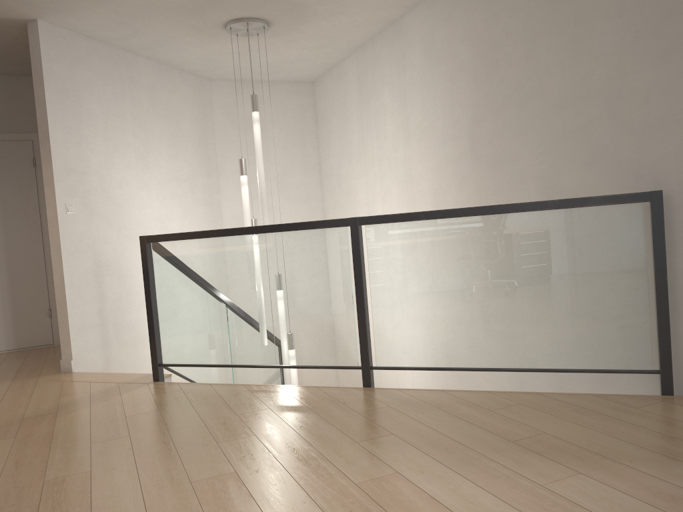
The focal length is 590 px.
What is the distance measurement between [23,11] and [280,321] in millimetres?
2975

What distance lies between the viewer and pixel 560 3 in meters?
3.42

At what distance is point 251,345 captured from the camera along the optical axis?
3773mm

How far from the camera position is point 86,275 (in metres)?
4.75

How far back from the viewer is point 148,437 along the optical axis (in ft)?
9.49

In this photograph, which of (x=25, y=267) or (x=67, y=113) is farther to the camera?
(x=25, y=267)

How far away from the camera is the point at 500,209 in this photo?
10.2ft

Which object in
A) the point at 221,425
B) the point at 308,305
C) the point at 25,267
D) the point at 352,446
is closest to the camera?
the point at 352,446

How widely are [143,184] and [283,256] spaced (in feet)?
7.93

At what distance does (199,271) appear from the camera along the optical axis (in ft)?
12.7

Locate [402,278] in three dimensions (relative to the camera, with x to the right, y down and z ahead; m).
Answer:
(0.35, 0.13, 3.37)

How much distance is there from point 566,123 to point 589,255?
0.91 metres

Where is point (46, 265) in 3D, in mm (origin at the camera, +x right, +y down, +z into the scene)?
(-2959, 97, 5931)

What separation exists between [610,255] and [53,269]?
393 centimetres

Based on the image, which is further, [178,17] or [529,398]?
[178,17]

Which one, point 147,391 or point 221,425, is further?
point 147,391

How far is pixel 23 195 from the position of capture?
5.85m

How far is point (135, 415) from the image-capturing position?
328 centimetres

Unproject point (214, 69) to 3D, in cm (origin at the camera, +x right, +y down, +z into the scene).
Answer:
(-133, -194, 617)

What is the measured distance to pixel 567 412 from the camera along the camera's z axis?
2769 millimetres

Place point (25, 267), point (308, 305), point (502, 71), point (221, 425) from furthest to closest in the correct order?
1. point (25, 267)
2. point (502, 71)
3. point (308, 305)
4. point (221, 425)

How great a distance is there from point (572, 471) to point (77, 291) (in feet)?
12.8

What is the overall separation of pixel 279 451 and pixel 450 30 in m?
3.32
